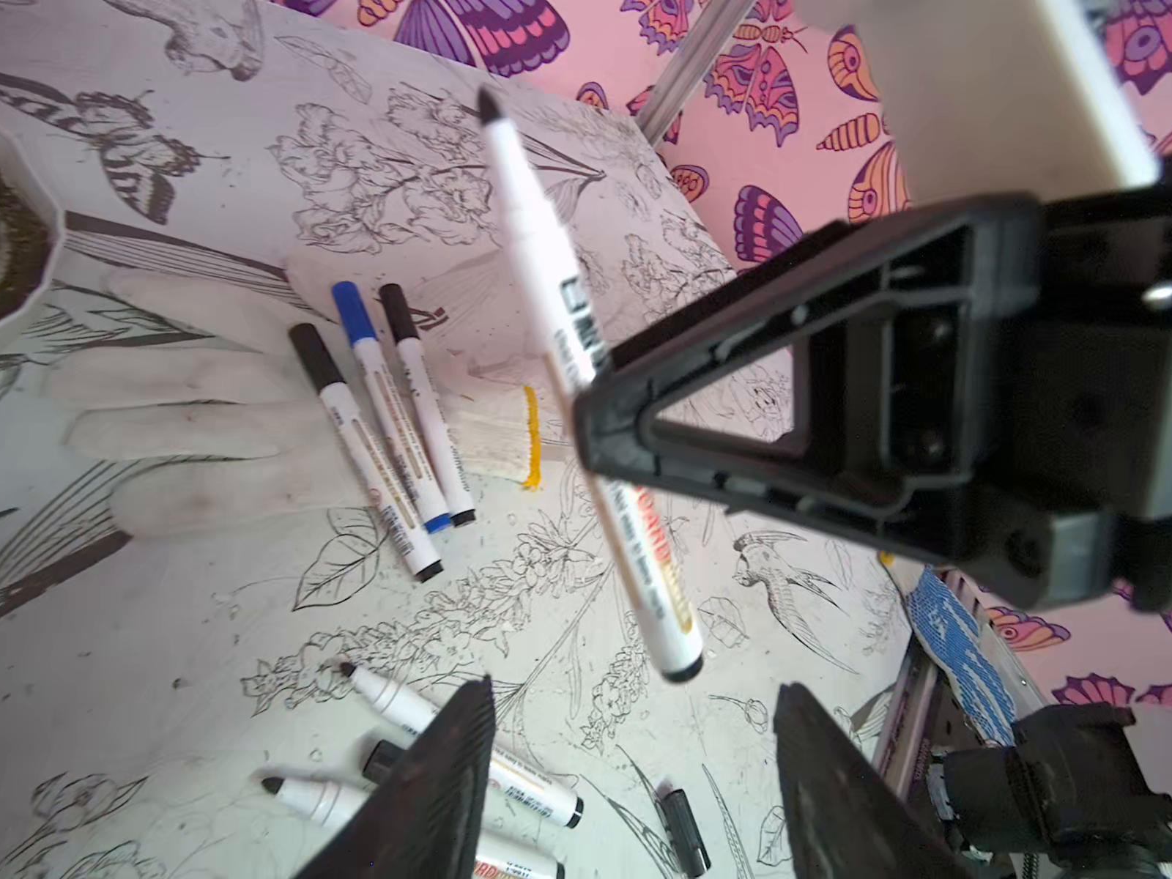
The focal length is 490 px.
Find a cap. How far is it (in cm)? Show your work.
Position in the image: (356, 321)
Edge pixels: (340, 282), (363, 338)
Size in pixels = √((363 - 340)² + (338 - 282)²) = 61 px
True size ≈ 3.4 cm
Depth = focal length × true size / size in pixels = 490 × 3.4 / 61 = 27.3 cm
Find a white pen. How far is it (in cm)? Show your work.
Position in the image: (390, 502)
Edge pixels: (299, 324), (430, 577)
Size in pixels = √((430 - 299)² + (577 - 324)²) = 285 px
True size ≈ 13.8 cm
Depth = focal length × true size / size in pixels = 490 × 13.8 / 285 = 23.7 cm
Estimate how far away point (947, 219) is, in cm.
8.4
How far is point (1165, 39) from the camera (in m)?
0.432
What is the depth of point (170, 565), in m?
0.195
